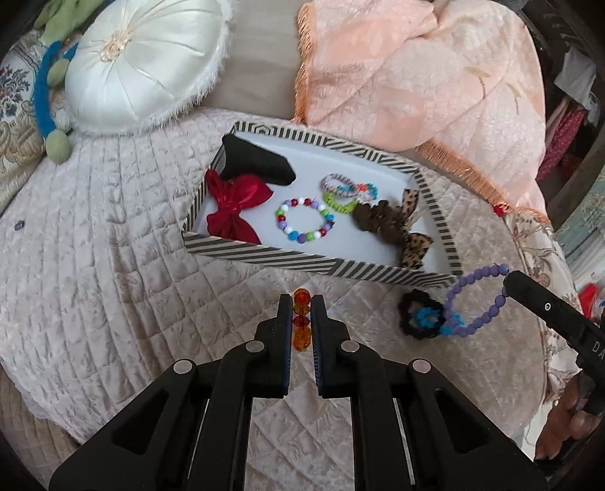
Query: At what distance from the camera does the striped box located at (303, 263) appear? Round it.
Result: 0.22 meters
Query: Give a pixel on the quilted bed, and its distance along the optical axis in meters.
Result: (114, 264), 0.18 meters
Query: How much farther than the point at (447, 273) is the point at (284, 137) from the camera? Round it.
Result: 0.07 meters
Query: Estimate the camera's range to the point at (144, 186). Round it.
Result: 0.25 meters
